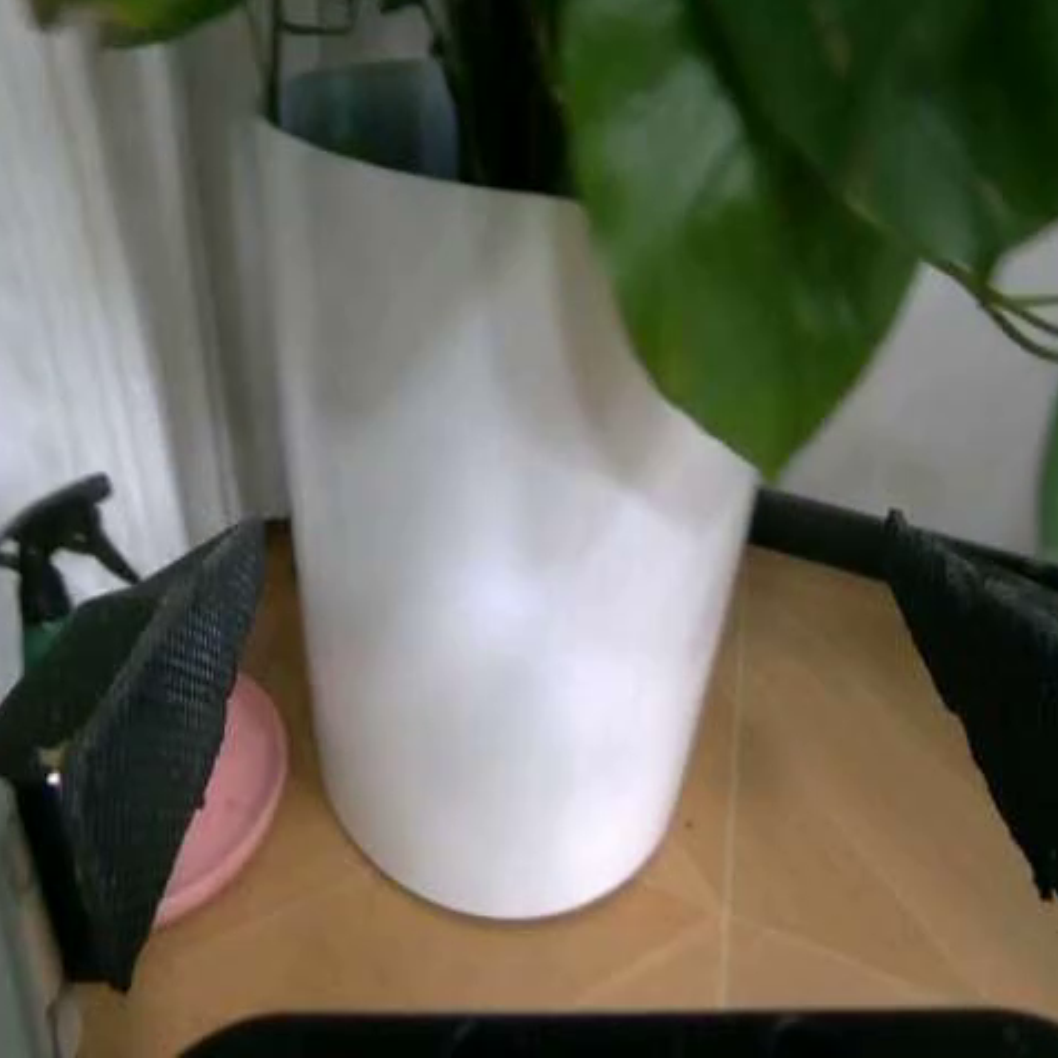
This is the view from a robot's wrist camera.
- Is the tall white plant pot at pixel 483,545's width under 60 cm? Reply YES or NO.
- YES.
- Where along the depth axis is the tall white plant pot at pixel 483,545, counting from the camera? Tell me briefly.
- Roughly 40.7 cm.
